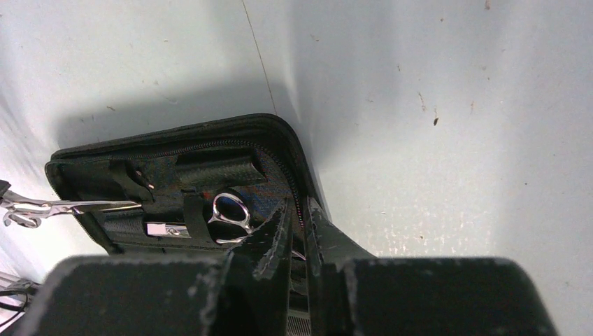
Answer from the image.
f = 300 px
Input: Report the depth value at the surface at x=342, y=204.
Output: 16.0 cm
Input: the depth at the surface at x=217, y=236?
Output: 19.2 cm
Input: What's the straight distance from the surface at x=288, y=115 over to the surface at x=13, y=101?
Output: 23.5 cm
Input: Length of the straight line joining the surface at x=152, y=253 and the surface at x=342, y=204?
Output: 16.7 cm
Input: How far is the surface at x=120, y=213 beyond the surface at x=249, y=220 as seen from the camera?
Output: 4.8 cm
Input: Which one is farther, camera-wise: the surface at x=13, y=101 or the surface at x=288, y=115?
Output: the surface at x=13, y=101
